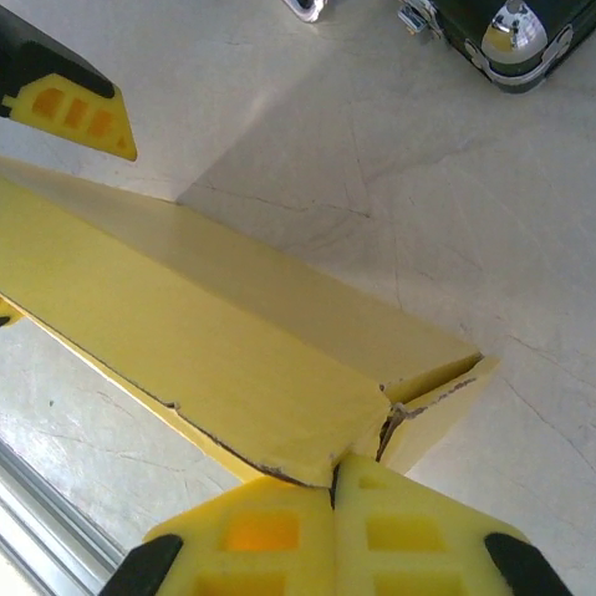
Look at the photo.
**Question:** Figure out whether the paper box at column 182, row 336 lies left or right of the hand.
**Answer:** left

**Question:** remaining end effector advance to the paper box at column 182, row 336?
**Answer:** 2.6 cm

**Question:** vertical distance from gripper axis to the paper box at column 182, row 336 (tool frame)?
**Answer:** 1.7 cm up

